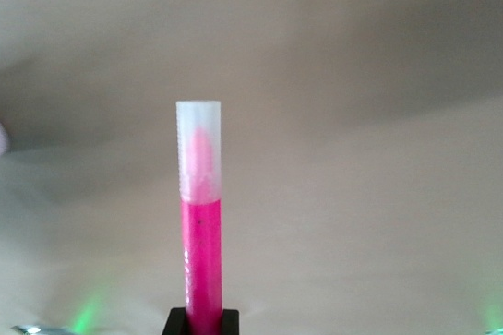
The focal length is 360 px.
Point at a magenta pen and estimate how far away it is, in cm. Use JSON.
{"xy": [199, 282], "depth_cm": 13.8}
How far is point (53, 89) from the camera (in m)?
0.303
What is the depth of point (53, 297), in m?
0.690
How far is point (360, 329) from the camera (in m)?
0.562
